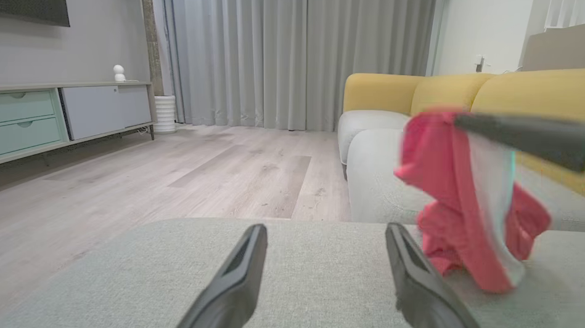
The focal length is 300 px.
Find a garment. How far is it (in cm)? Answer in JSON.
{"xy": [481, 224], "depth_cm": 27.1}
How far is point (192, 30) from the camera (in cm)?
332.2
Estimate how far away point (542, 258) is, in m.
0.372
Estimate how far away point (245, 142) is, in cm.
282.1
